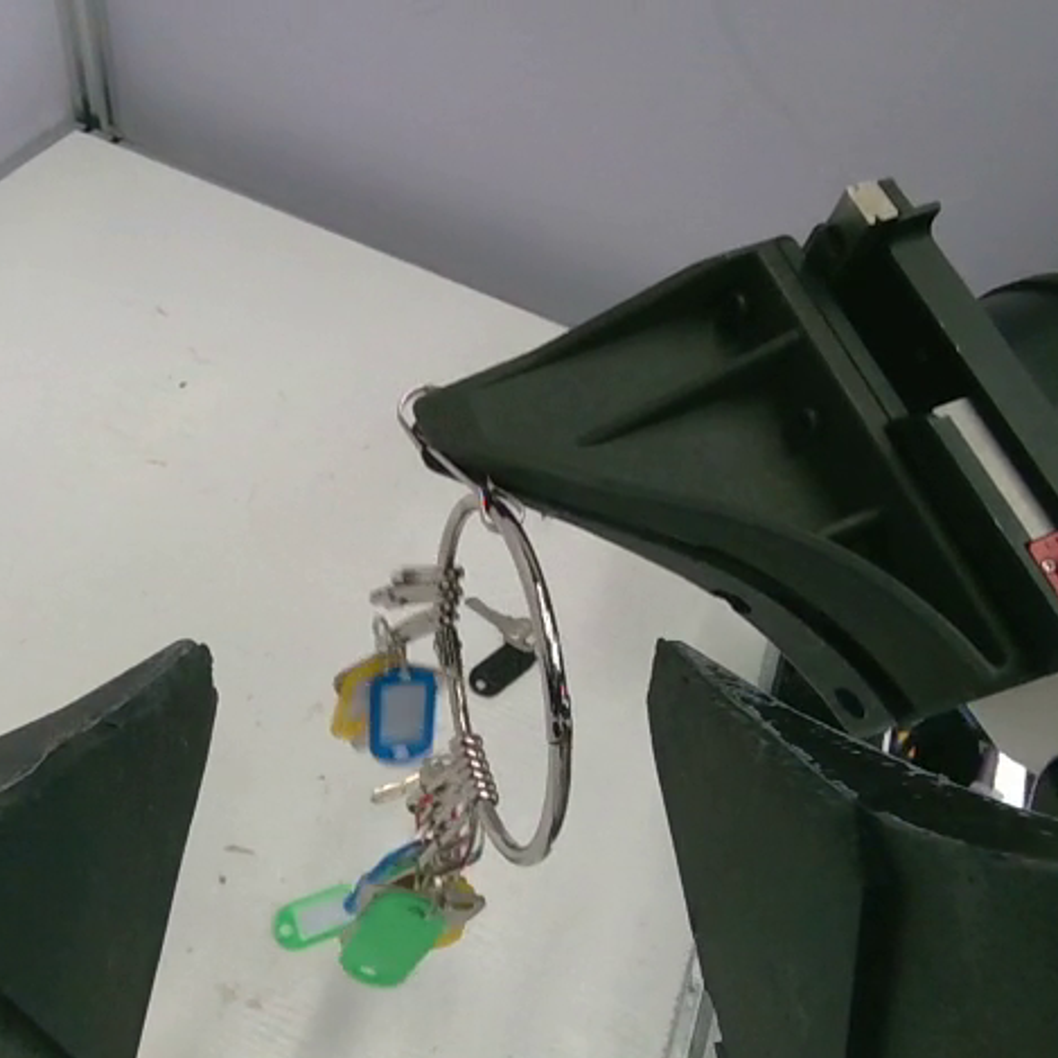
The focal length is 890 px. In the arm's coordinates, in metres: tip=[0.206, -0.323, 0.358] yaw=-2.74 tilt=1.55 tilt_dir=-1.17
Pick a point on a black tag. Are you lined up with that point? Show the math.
Black tag: at (497, 671)
Where the gripper would land if lowered vertically: (329, 1030)
Gap right in the picture: about 0.084 m
Gap up in the picture: about 0.196 m
Picture right, in the arm's axes = (cos(yaw), sin(yaw)) = (cos(-2.74), sin(-2.74)) = (-0.920, -0.391)
Picture up, in the arm's axes = (-sin(yaw), cos(yaw)) = (0.391, -0.920)
Move = gap right * picture right + gap up * picture up = 0.084 * (-0.920, -0.391) + 0.196 * (0.391, -0.920) = (-0.001, -0.213) m
New position = tip + move = (0.206, -0.323) + (-0.001, -0.213) = (0.205, -0.536) m
Length of the move = sqrt((-0.001)^2 + (-0.213)^2) = 0.213 m
Lined up (within 0.02 m)? 0.213 >= 0.02, so no
